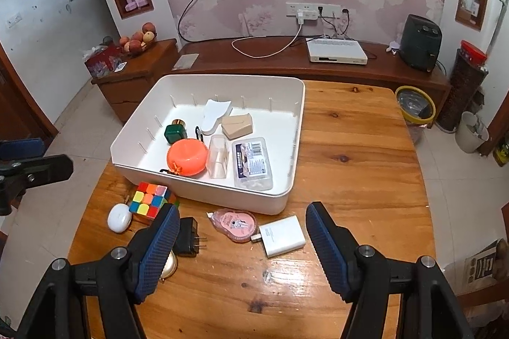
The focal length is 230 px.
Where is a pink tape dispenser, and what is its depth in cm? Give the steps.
Pixel: (235, 224)
Edges: (230, 239), (234, 209)
Apparent size = √((234 − 230)² + (239 − 209)²) = 30 px
True size ≈ 4.5 cm
Distance from the camera = focal length × true size ÷ apparent size = 230 × 4.5 ÷ 30 = 34.5 cm
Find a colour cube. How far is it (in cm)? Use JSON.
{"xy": [148, 198], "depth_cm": 31.8}
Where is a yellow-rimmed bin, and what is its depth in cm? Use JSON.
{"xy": [417, 104], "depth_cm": 94.5}
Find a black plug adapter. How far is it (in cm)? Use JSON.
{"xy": [187, 236], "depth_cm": 30.5}
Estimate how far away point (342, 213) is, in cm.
31.8
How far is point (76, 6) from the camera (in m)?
1.611
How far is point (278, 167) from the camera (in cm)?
38.3
